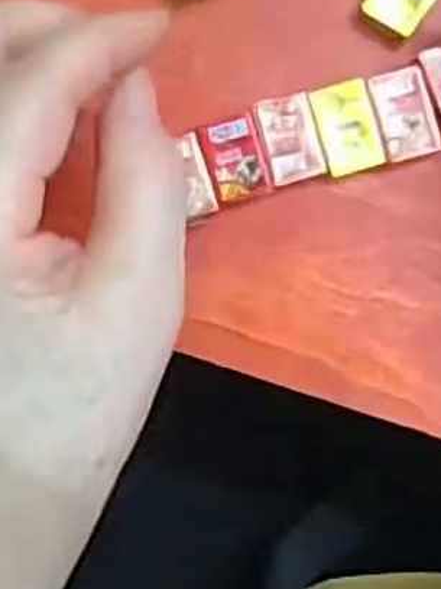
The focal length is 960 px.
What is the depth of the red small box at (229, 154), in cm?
28.6
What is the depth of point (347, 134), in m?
0.28
